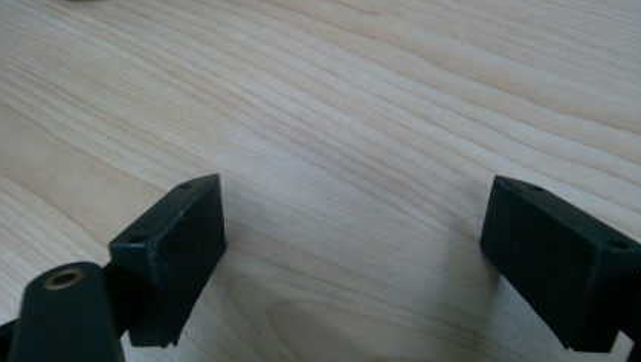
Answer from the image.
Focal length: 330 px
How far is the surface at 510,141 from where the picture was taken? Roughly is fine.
Roughly 12 centimetres.
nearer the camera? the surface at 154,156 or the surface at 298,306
The surface at 298,306.
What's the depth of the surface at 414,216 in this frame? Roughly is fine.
Roughly 11 centimetres.
